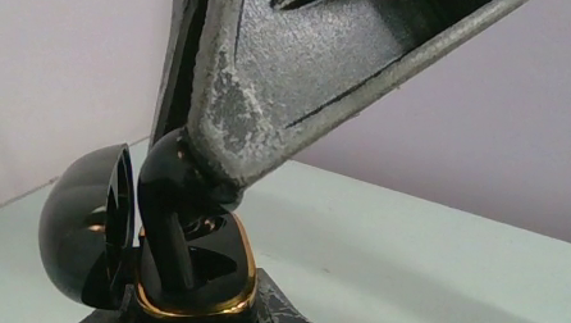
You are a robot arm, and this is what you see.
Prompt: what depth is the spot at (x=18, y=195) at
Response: 67.6 cm, roughly.

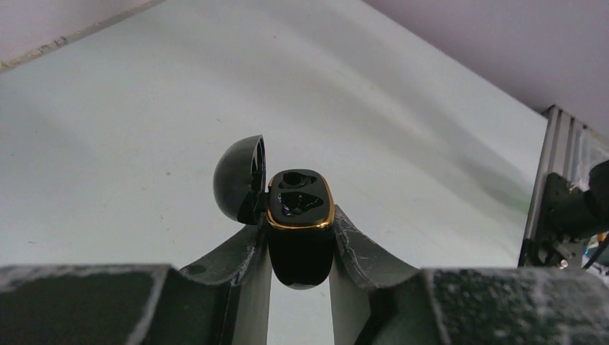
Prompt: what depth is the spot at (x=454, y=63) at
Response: 66.2 cm, roughly.

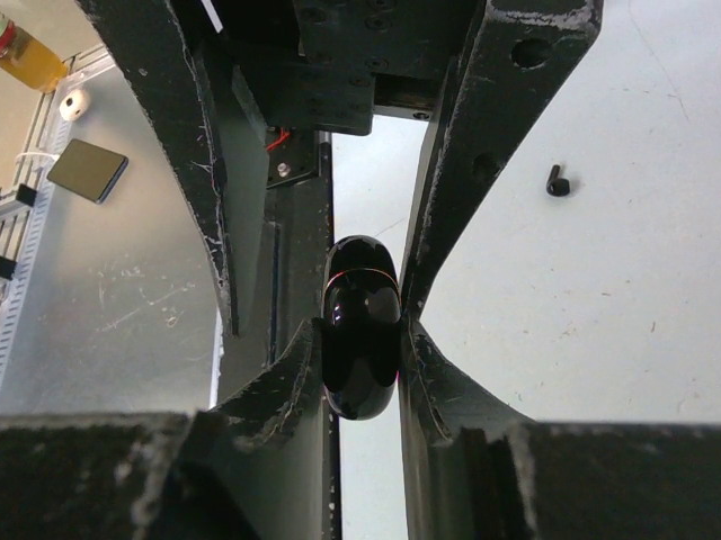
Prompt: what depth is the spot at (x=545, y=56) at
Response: 9.2 cm, roughly.

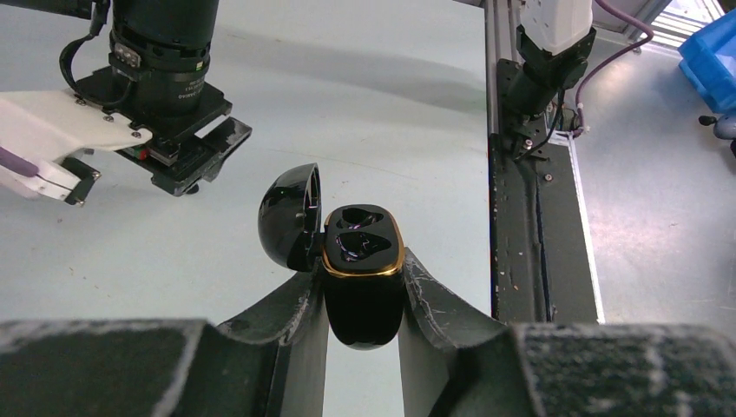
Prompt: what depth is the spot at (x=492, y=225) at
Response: 45.9 cm, roughly.

